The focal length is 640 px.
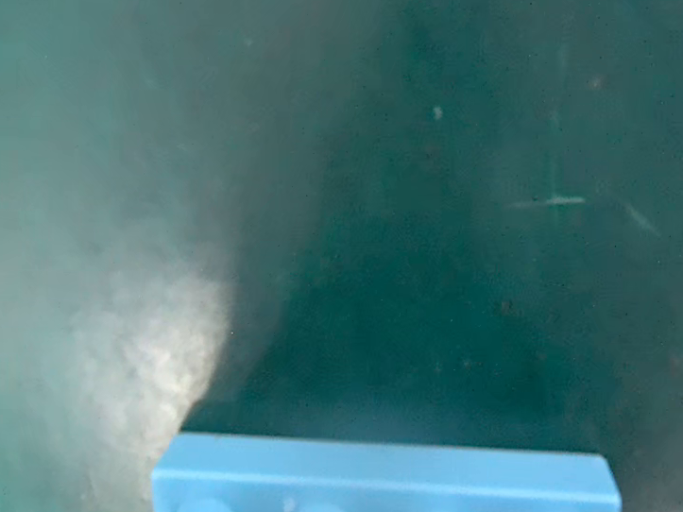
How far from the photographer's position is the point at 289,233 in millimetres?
89

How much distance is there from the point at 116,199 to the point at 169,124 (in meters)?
0.013

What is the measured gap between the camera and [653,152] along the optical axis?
0.079 m

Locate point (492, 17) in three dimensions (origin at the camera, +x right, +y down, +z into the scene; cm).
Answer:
(1.9, -2.8, 7.7)

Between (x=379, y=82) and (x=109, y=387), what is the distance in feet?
0.195

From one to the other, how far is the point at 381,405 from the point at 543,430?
24mm

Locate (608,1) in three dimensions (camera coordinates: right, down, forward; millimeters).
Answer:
(32, -29, 75)

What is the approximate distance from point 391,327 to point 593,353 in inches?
1.11

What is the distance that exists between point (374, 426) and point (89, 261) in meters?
0.047

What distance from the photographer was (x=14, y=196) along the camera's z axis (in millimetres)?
92

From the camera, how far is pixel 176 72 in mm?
84

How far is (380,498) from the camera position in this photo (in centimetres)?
8.4

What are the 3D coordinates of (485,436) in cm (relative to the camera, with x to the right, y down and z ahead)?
(2.1, 2.4, 9.4)

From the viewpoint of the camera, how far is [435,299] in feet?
0.290

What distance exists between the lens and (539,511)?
0.082 metres

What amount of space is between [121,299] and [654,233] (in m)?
0.075

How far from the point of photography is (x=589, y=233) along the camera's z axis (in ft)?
0.272

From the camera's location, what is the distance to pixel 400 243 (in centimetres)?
8.7
